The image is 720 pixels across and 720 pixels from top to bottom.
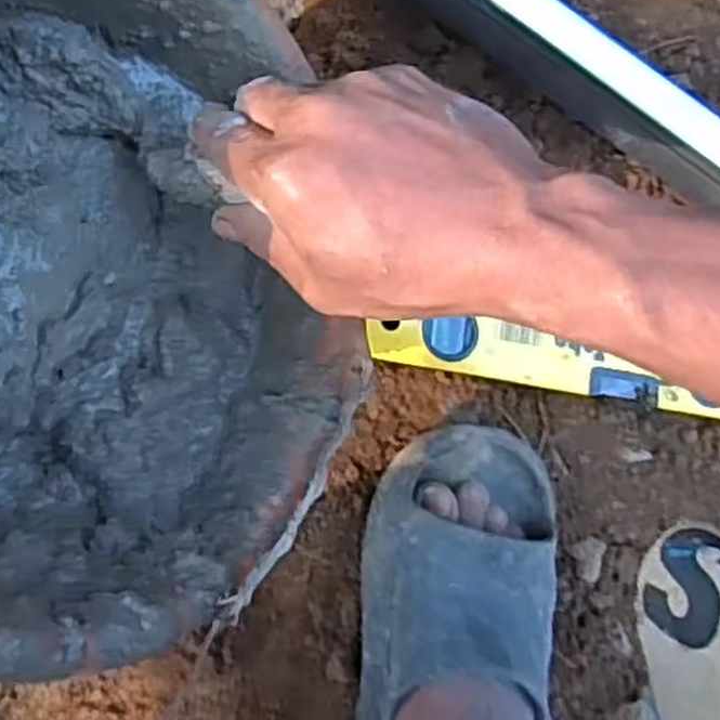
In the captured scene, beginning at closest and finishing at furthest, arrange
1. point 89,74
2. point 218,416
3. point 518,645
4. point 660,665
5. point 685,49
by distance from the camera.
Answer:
point 89,74 → point 660,665 → point 218,416 → point 518,645 → point 685,49

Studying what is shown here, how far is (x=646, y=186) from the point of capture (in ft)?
1.960

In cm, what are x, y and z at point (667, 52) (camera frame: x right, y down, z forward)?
(21.2, -21.9, 59.1)

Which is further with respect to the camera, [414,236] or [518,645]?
[518,645]

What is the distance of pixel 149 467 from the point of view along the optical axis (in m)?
0.381

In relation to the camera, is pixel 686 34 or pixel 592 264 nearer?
pixel 592 264

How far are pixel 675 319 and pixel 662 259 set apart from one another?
0.063ft

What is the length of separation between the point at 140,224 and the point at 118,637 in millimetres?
174

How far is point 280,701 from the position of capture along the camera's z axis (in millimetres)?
550

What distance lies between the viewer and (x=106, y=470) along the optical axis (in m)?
0.375

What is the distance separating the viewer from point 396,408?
56.3cm

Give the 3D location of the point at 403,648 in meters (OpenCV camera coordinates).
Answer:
(0.018, 0.153, 0.513)

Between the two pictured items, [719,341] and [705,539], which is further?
[705,539]

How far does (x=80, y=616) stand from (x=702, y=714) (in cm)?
22.8

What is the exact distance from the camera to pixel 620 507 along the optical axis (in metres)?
0.619

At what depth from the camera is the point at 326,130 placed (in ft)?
0.904

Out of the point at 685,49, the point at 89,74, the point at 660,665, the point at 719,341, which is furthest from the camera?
the point at 685,49

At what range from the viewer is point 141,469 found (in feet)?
1.244

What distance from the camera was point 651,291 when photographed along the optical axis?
276mm

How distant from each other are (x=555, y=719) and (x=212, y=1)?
50.1 cm

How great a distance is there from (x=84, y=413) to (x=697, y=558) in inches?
9.90

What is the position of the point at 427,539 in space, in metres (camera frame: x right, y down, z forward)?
(0.033, 0.098, 0.528)

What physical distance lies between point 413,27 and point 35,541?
15.59 inches
